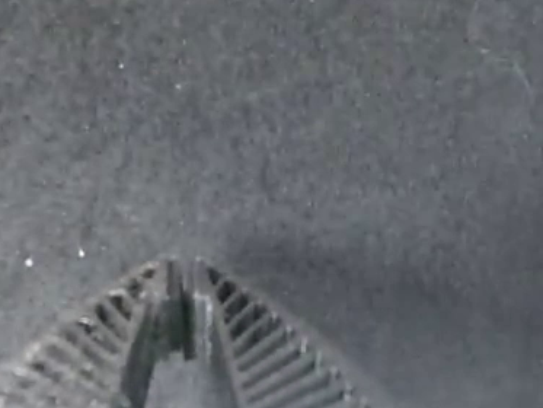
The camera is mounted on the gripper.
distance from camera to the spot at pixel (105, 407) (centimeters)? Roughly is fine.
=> 9cm.
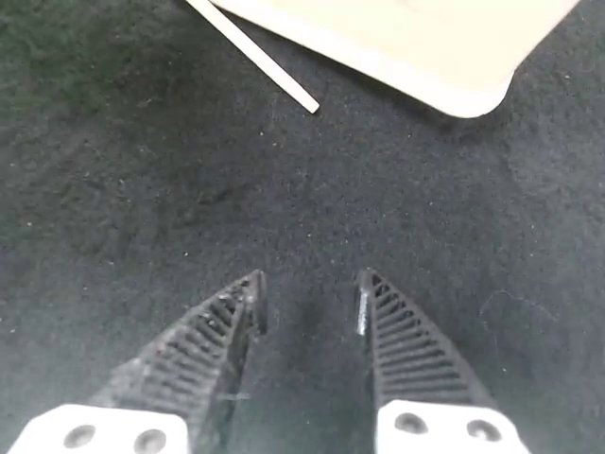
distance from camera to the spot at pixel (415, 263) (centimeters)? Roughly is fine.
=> 17cm.
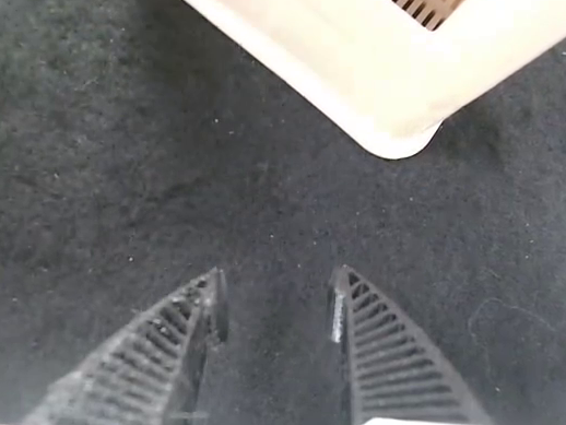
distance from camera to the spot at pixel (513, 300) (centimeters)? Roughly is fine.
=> 18cm.
